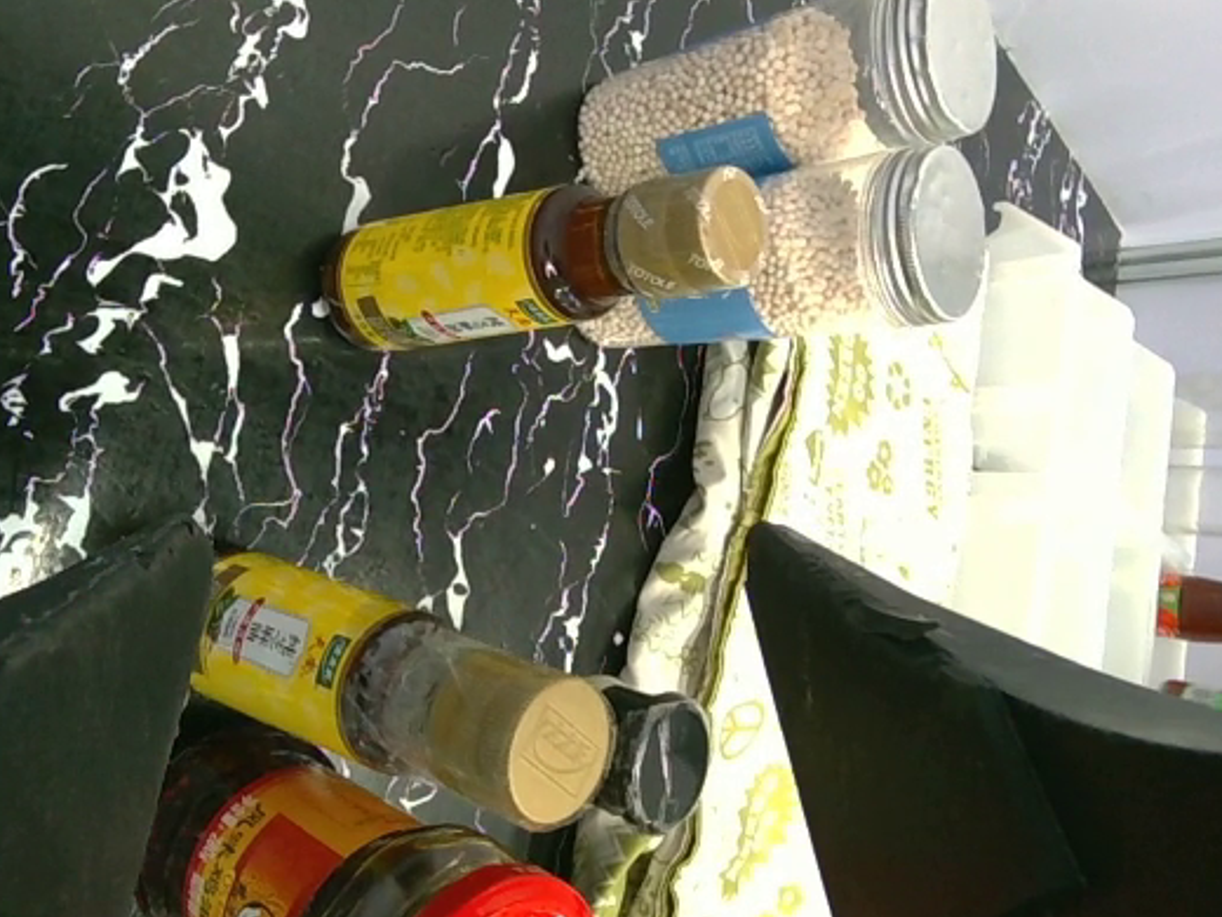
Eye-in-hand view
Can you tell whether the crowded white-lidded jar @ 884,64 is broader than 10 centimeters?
No.
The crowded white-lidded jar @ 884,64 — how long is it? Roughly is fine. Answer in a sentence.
It measures roughly 15 centimeters.
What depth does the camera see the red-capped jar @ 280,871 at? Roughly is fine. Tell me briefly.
Close to 22 centimeters.
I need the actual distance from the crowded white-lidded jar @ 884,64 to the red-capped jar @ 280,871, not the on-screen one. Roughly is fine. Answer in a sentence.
I get 29 centimeters.
